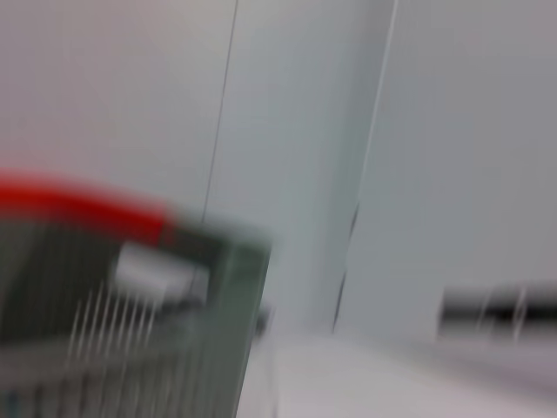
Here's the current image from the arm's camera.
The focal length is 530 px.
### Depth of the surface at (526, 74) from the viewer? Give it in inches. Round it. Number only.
33

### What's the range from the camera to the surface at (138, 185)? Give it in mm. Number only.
555

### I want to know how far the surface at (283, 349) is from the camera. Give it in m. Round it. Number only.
0.78

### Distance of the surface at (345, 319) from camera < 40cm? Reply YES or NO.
NO

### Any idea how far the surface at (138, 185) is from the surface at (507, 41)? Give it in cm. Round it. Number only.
65

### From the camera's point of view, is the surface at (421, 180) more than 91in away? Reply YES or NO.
NO

